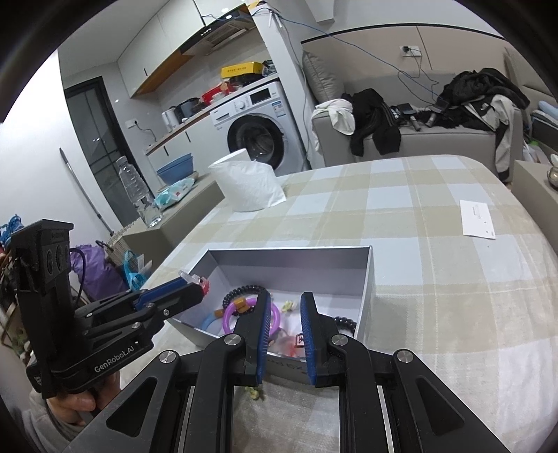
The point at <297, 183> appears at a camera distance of 50cm.
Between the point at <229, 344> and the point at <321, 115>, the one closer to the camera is the point at <229, 344>.
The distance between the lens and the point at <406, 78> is 102cm.
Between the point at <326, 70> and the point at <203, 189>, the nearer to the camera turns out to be the point at <203, 189>.
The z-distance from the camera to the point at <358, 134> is 101cm.
